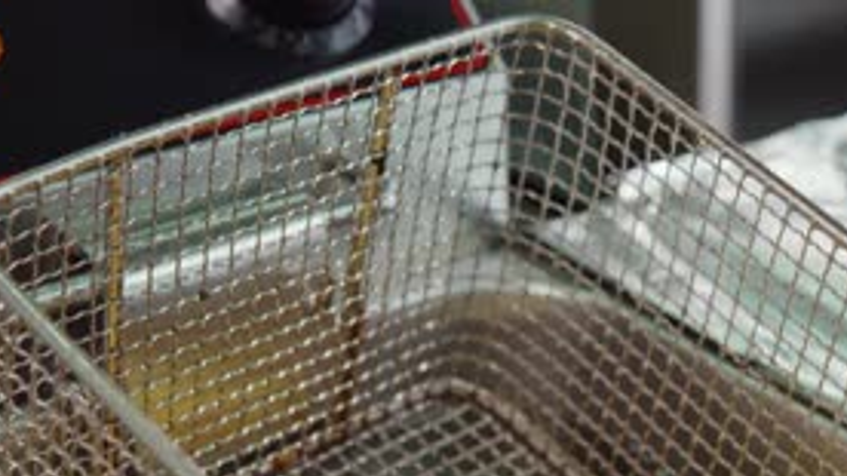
How far is the metal bar near (x=363, y=244) from where the picture was taken?
105.9cm

